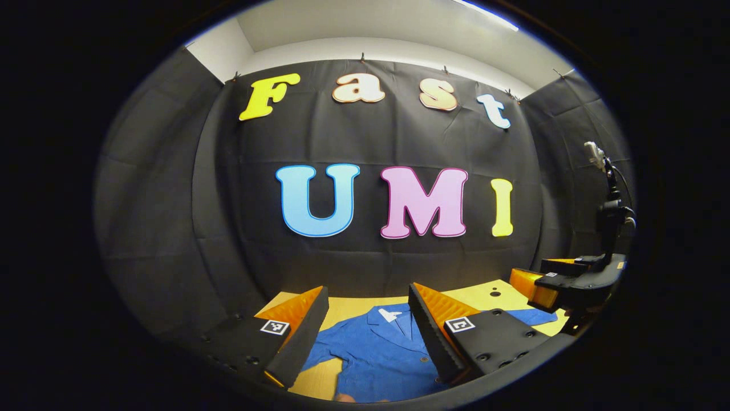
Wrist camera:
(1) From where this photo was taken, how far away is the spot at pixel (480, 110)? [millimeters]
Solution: Somewhere near 320 mm.
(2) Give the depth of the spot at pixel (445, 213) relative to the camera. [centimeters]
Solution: The spot at pixel (445, 213) sits about 29.3 cm away.
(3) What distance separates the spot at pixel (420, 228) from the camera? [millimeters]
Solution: Estimated at 289 mm.
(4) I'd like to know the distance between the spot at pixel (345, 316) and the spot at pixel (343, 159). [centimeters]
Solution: Straight line: 28.9 cm.
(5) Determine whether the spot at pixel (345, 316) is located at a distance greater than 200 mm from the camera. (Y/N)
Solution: Y
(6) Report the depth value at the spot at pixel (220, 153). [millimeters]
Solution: Around 247 mm.
